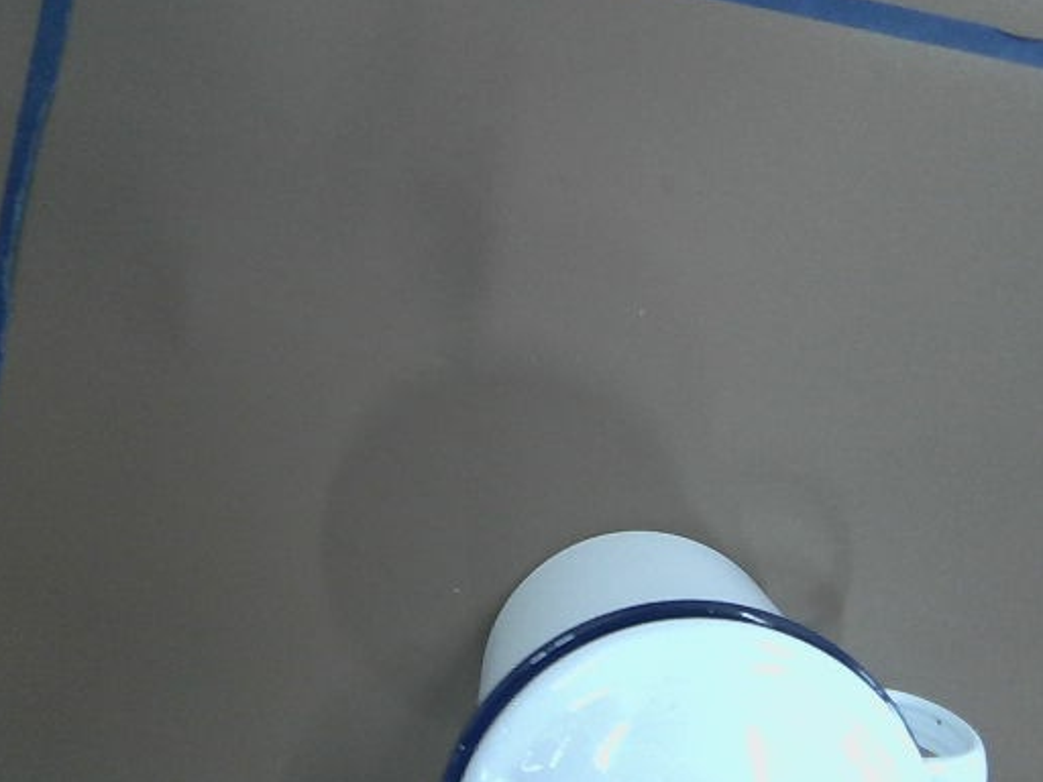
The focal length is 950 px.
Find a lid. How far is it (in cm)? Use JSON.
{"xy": [681, 719], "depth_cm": 19.6}
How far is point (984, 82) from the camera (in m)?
0.301
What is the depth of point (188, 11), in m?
0.295
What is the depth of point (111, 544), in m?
0.298
